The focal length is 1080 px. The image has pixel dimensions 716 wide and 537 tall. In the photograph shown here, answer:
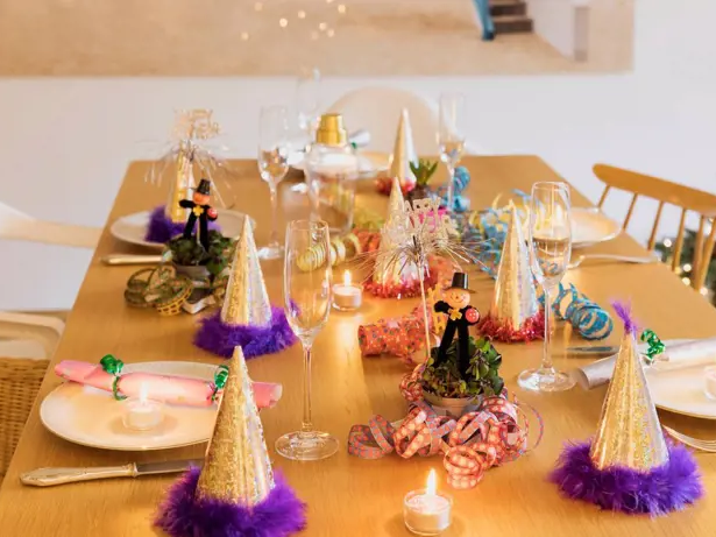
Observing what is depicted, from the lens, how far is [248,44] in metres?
4.11

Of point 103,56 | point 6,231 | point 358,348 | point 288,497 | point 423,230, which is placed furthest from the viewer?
point 103,56

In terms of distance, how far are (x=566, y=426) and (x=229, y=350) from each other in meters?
0.50

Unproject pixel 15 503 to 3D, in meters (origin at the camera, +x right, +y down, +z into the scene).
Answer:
(-0.36, 0.25, 1.14)

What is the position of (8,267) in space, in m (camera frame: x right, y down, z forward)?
(-1.39, 0.00, 4.29)

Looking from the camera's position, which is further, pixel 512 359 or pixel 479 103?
pixel 479 103

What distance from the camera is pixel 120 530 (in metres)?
1.09

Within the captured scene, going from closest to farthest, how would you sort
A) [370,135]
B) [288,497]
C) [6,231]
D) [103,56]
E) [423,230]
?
[288,497]
[423,230]
[6,231]
[370,135]
[103,56]

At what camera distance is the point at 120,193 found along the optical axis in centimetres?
257

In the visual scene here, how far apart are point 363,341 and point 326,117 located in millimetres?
788

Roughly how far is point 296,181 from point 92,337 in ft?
3.53

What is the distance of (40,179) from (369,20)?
4.65ft

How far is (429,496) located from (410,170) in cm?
142

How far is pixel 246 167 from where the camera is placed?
2.84m

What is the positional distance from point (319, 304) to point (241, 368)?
0.64 ft

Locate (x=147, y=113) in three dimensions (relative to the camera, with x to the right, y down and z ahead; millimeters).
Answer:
(-813, -597, 4160)

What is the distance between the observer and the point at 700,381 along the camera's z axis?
1.41 meters

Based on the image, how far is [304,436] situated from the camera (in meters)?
1.28

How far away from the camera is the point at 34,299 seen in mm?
4323

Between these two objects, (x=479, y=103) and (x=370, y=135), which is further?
(x=479, y=103)

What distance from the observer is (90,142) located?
4175 millimetres

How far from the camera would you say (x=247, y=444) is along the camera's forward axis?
1078 mm

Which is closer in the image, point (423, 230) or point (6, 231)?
point (423, 230)
